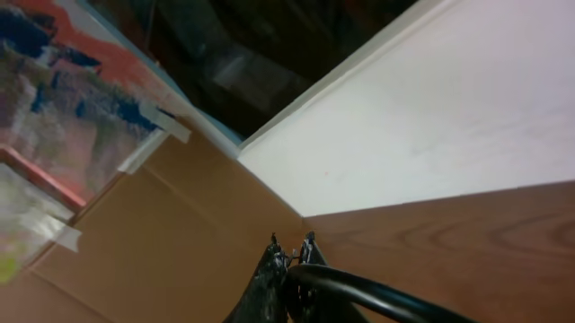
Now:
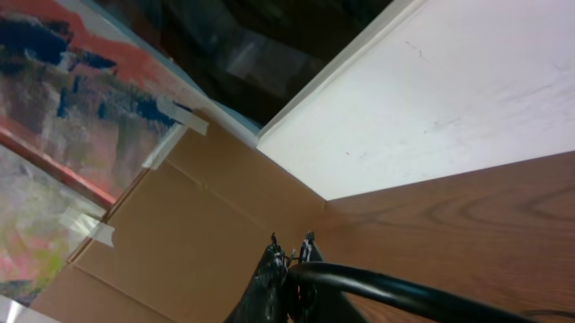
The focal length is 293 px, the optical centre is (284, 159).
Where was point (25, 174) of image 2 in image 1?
out of view
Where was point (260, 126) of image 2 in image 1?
[242, 139]
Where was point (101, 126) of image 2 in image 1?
[78, 125]
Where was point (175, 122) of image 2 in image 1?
[156, 127]
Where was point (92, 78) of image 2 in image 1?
[73, 75]
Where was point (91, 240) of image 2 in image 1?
[53, 243]
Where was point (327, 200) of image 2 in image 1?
[304, 217]
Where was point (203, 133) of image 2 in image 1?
[184, 140]
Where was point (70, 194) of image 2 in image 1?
[36, 193]
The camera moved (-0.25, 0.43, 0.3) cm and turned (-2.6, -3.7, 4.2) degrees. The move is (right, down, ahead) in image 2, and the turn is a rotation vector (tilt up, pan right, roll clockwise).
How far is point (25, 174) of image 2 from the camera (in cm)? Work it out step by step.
Same point in image 1: out of view, so can't triangulate
Estimated depth ≈ 80.6 cm
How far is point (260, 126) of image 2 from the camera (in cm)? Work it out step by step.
Same point in image 1: (242, 139)
Lens distortion: small
With the camera's turn undone = (242, 139) rotated by (2.6, 3.7, -4.2) degrees = (259, 128)
Shift in y = 128 - 126 = 2 px, too small to triangulate
Estimated depth ≈ 109.5 cm
